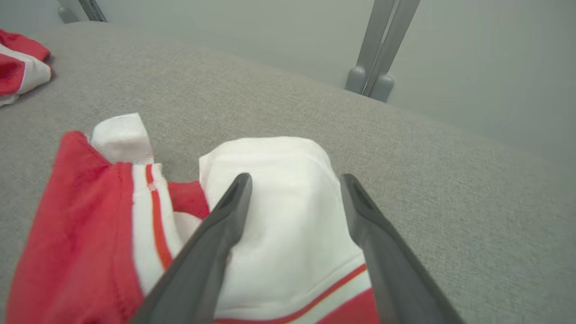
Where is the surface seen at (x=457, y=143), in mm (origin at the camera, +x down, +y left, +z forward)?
(-19, -185, 240)

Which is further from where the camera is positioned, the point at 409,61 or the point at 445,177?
the point at 409,61

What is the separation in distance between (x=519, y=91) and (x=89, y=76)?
2.316 ft

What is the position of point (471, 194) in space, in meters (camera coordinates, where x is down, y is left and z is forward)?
(0.030, -0.166, 0.198)

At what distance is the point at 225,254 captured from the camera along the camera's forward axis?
7.6cm

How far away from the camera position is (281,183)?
0.105 m

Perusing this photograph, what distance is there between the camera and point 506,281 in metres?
0.155

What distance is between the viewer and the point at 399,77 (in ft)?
1.631

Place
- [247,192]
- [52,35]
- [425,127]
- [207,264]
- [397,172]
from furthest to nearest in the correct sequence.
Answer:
1. [52,35]
2. [425,127]
3. [397,172]
4. [247,192]
5. [207,264]

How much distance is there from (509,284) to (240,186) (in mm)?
207

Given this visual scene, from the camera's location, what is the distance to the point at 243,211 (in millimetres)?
92

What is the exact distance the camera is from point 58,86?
0.254 m

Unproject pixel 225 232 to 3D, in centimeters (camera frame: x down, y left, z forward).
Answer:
(2.5, 2.2, 7.8)

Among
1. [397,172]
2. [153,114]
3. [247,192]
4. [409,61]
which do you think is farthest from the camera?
[409,61]

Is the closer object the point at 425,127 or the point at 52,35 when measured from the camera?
the point at 425,127

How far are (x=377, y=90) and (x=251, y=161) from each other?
0.508 metres

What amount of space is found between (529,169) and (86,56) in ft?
1.843

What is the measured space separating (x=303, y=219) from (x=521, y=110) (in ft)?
1.924

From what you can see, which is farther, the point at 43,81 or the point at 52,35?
the point at 52,35

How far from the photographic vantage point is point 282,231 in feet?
0.295

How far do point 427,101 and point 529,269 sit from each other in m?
0.430

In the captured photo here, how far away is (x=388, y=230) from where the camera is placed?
0.075 m

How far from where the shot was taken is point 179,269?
0.202 feet
